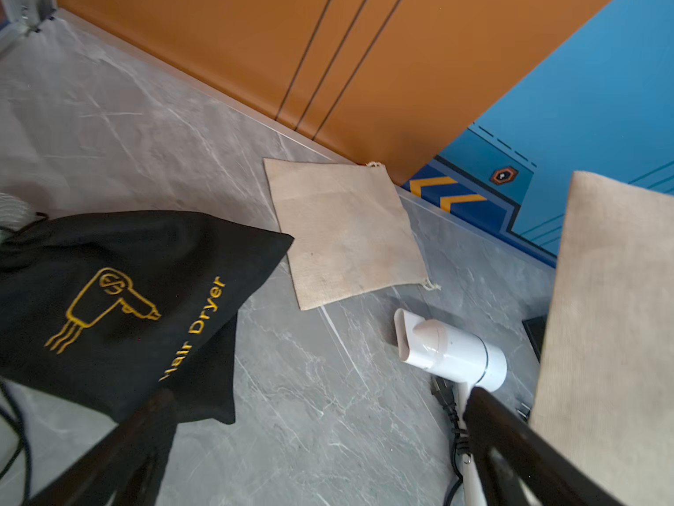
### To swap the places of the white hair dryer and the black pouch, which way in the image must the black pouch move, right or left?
Right

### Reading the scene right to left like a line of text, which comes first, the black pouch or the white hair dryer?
The white hair dryer

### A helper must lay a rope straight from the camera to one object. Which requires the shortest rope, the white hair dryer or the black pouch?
The black pouch

